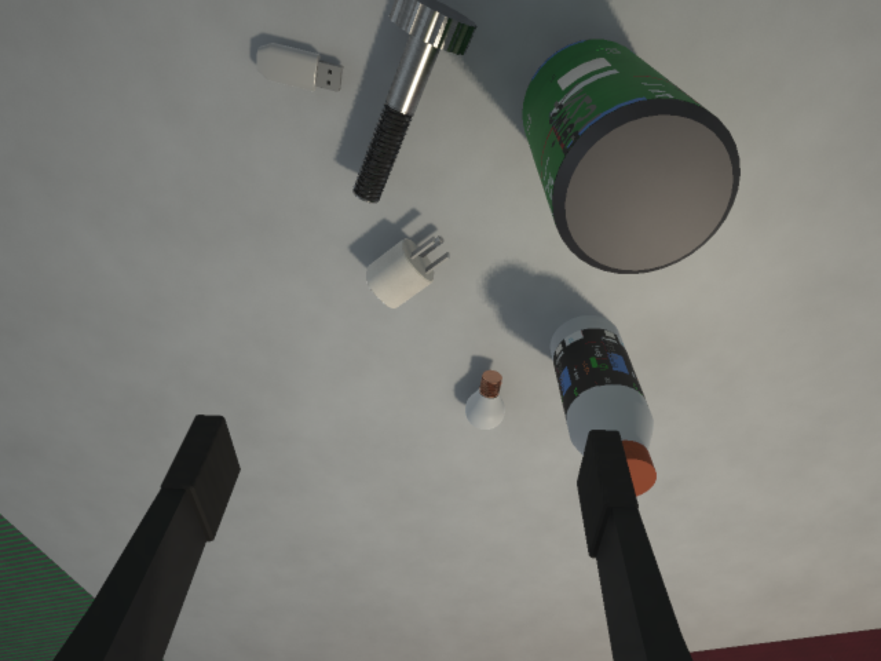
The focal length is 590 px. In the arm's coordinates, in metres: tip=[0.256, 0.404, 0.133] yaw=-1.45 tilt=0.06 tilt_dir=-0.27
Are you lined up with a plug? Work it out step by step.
Plug: at (404, 271)
Where the gripper would land: (433, 134)
Gap right in the image ~ -0.015 m
Gap up in the image ~ -0.069 m
Image right, in the arm's axes = (cos(yaw), sin(yaw)) = (cos(-1.45), sin(-1.45)) = (0.121, -0.993)
Image up, in the arm's axes = (-sin(yaw), cos(yaw)) = (0.993, 0.121)
Move = gap right * image right + gap up * image up = -0.015 * (0.121, -0.993) + (-0.069) * (0.993, 0.121) = (-0.070, 0.007) m
Goal = tip + move = (0.256, 0.404) + (-0.070, 0.007) = (0.186, 0.411) m
Distance to move = sqrt((-0.070)**2 + 0.007**2) = 0.070 m
Lined up (within 0.02 m)? 0.070 >= 0.02, so no
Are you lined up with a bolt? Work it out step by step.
Bolt: at (409, 83)
Where the gripper would land: (433, 134)
Gap right in the image ~ -0.011 m
Gap up in the image ~ 0.032 m
Image right, in the arm's axes = (cos(yaw), sin(yaw)) = (cos(-1.45), sin(-1.45)) = (0.121, -0.993)
Image up, in the arm's axes = (-sin(yaw), cos(yaw)) = (0.993, 0.121)
Move = gap right * image right + gap up * image up = -0.011 * (0.121, -0.993) + 0.032 * (0.993, 0.121) = (0.030, 0.015) m
Goal = tip + move = (0.256, 0.404) + (0.030, 0.015) = (0.286, 0.419) m
Distance to move = sqrt(0.030**2 + 0.015**2) = 0.034 m
Lined up (within 0.02 m)? 0.034 >= 0.02, so no
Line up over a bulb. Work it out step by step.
Bulb: at (486, 402)
Where the gripper would land: (433, 134)
Gap right in the image ~ 0.037 m
Gap up in the image ~ -0.173 m
Image right, in the arm's axes = (cos(yaw), sin(yaw)) = (cos(-1.45), sin(-1.45)) = (0.121, -0.993)
Image up, in the arm's axes = (-sin(yaw), cos(yaw)) = (0.993, 0.121)
Move = gap right * image right + gap up * image up = 0.037 * (0.121, -0.993) + (-0.173) * (0.993, 0.121) = (-0.167, -0.058) m
Goal = tip + move = (0.256, 0.404) + (-0.167, -0.058) = (0.089, 0.346) m
Distance to move = sqrt((-0.167)**2 + (-0.058)**2) = 0.177 m
Lined up to begin with (within 0.02 m)? 0.177 >= 0.02, so no
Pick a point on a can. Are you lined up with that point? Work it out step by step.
Can: at (627, 159)
Where the gripper would land: (433, 134)
Gap right in the image ~ 0.069 m
Gap up in the image ~ 0.030 m (as if seen from straight overhead; perspective puts the point's pixel below the landing spot)
Image right, in the arm's axes = (cos(yaw), sin(yaw)) = (cos(-1.45), sin(-1.45)) = (0.121, -0.993)
Image up, in the arm's axes = (-sin(yaw), cos(yaw)) = (0.993, 0.121)
Move = gap right * image right + gap up * image up = 0.069 * (0.121, -0.993) + 0.030 * (0.993, 0.121) = (0.038, -0.065) m
Goal = tip + move = (0.256, 0.404) + (0.038, -0.065) = (0.294, 0.339) m
Distance to move = sqrt(0.038**2 + (-0.065)**2) = 0.075 m
Lined up (within 0.02 m)? 0.075 >= 0.02, so no
